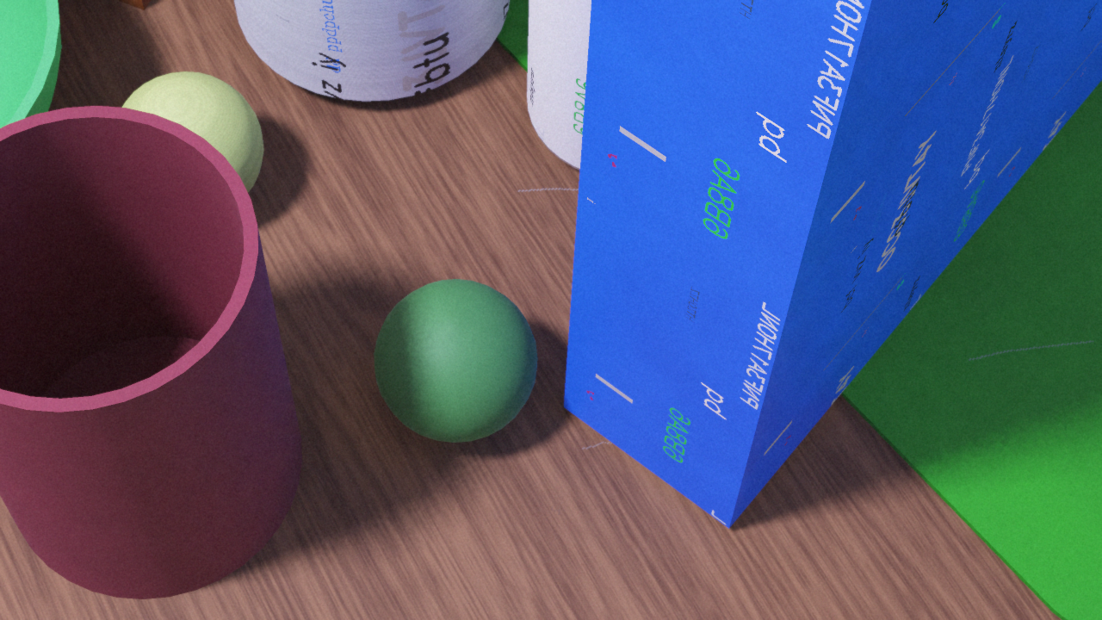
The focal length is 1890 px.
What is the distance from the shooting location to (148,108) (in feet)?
1.60

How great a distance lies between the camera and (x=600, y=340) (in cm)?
44.4

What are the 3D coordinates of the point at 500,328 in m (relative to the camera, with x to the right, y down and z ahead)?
(-0.012, 0.004, 0.458)

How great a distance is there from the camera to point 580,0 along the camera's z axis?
1.504ft

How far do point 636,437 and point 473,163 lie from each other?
10.2cm

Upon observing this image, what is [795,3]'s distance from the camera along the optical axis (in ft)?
1.00

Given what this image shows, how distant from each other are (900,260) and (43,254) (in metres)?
0.20

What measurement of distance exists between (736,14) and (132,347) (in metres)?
0.23

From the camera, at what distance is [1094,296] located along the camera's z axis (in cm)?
50.9

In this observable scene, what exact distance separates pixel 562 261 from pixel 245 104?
9.4 cm

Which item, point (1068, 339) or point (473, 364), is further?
point (1068, 339)

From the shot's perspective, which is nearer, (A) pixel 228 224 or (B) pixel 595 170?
(B) pixel 595 170

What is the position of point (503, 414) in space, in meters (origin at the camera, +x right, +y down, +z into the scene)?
(-0.012, 0.026, 0.463)

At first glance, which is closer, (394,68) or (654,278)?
(654,278)

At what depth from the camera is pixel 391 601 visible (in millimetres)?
463

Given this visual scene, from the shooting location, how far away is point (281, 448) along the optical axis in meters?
0.45

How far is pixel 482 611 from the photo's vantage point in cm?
46.2

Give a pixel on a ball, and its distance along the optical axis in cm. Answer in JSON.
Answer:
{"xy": [455, 361], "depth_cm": 45.3}
